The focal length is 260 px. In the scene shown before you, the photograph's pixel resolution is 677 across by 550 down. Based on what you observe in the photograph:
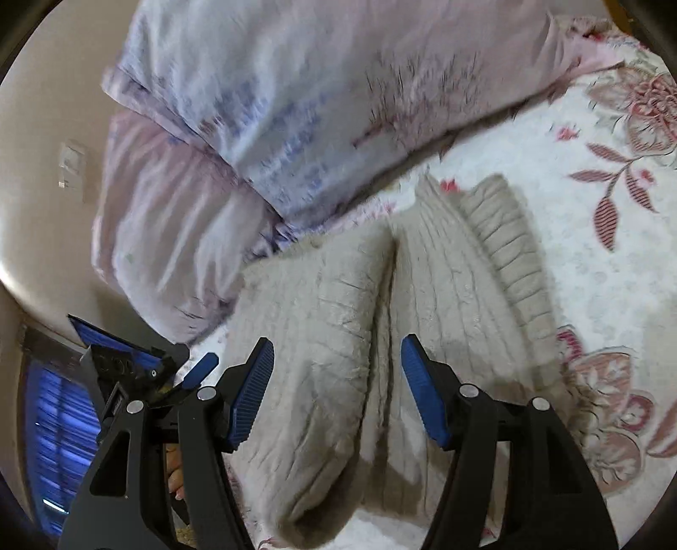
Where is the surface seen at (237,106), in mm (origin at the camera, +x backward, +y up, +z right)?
(-192, 157, -91)

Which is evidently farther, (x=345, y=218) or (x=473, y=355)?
(x=345, y=218)

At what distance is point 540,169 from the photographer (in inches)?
5.29

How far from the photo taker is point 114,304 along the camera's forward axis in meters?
0.823

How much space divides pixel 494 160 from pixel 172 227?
0.368m

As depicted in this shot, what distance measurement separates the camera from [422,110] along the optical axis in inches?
7.12

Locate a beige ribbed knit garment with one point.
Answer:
(457, 271)

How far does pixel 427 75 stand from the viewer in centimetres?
15.0

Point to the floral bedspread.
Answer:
(571, 190)

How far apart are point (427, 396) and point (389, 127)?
0.210 meters

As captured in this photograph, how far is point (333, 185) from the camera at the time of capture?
256 millimetres

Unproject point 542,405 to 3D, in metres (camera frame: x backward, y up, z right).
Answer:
(-0.057, -0.041, 0.066)

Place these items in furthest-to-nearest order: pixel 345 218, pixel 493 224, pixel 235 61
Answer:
pixel 345 218, pixel 235 61, pixel 493 224

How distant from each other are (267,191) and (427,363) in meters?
0.255

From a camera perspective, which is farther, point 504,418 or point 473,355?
point 473,355

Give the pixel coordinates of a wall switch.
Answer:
[72,164]

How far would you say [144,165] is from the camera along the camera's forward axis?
0.247 meters

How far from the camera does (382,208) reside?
0.247 m

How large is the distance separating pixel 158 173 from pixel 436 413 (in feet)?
1.176

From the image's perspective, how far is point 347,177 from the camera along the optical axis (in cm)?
24.8
